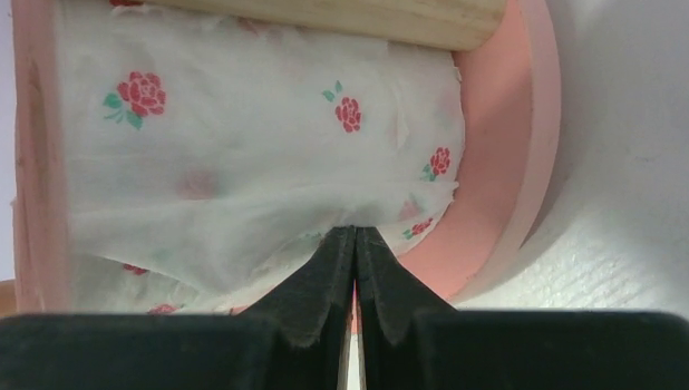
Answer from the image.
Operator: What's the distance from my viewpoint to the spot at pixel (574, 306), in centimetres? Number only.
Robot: 16.7
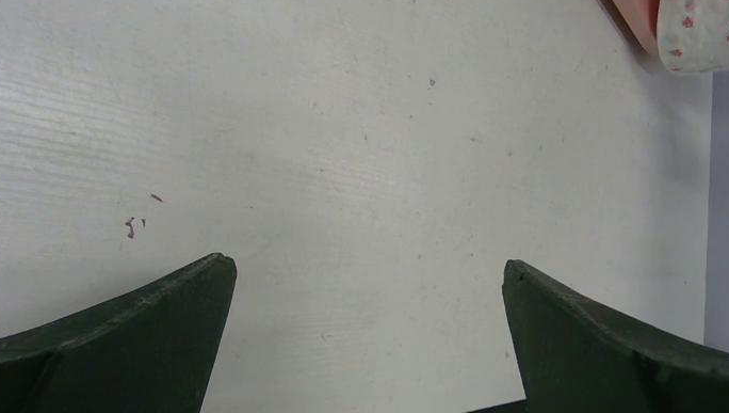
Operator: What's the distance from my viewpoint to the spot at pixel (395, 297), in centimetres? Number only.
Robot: 28.3
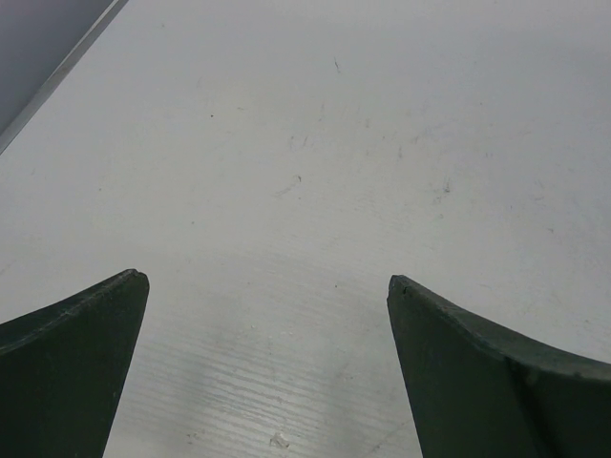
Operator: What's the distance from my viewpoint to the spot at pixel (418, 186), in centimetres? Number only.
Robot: 27.9
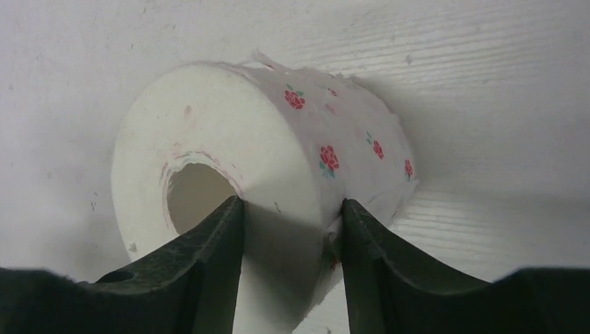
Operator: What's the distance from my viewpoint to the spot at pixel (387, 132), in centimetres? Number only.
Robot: 19.6
